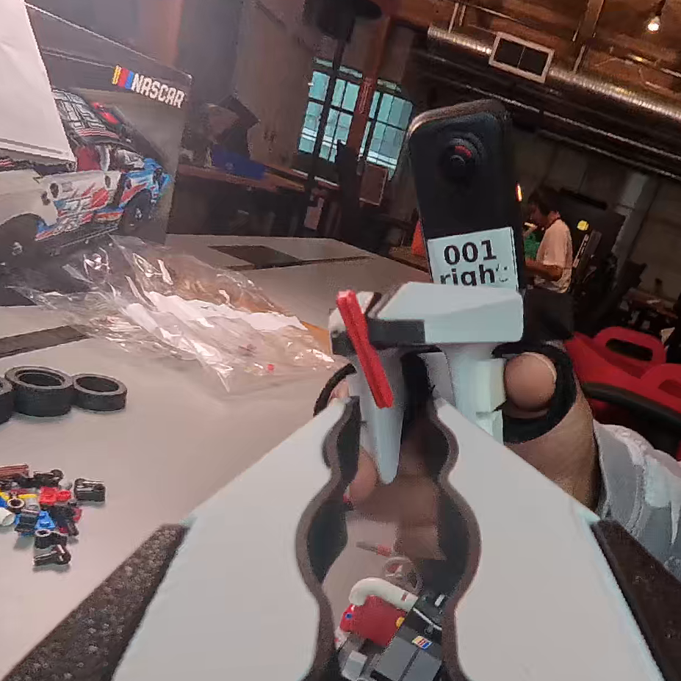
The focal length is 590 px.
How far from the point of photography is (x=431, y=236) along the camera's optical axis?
0.287 meters

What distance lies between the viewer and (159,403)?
0.529m

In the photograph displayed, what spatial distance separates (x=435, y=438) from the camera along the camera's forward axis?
12.6 cm

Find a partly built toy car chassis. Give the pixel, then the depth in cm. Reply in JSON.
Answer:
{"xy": [389, 671], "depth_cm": 20.1}

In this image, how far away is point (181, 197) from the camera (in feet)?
11.808

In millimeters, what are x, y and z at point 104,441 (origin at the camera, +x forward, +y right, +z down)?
(441, -165, 79)

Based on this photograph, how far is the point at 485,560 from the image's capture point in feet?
0.267

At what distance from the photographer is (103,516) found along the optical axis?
35.3 centimetres

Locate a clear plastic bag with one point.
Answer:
(191, 312)

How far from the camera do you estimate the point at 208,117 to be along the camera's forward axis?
3.559 metres

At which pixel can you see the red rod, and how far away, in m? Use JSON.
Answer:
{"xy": [362, 347], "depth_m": 0.138}

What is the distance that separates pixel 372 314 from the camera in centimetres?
14.1
